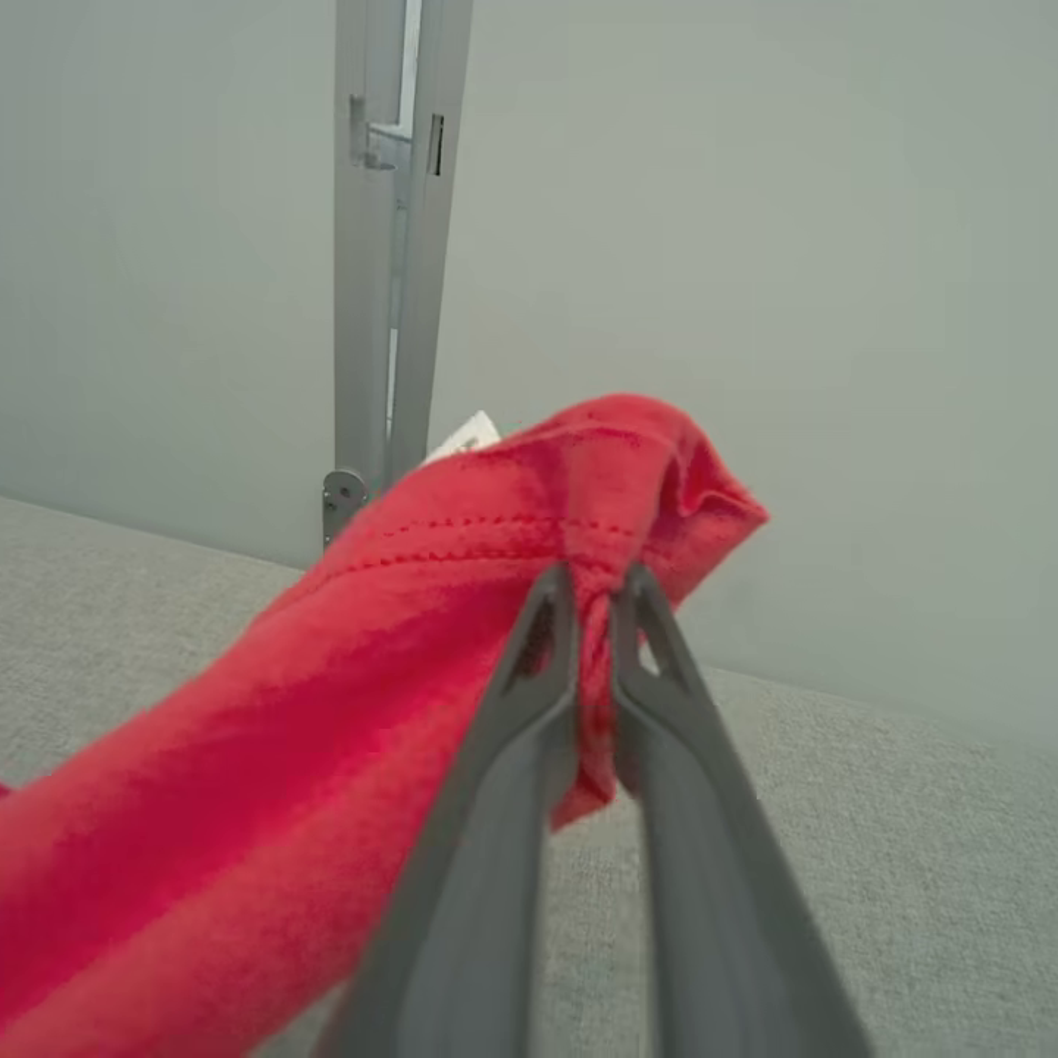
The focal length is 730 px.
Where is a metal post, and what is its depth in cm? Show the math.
Position in the image: (375, 265)
Opposite edges: (334, 267), (446, 270)
Apparent size = sqrt((446 - 334)**2 + (270 - 267)**2) = 112 px
Real size ~ 7.6 cm
Depth = focal length * real size / apparent size = 730 * 7.6 / 112 = 49.5 cm
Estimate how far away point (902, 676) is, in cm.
62.8
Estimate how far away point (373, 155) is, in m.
0.45
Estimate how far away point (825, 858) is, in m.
0.24
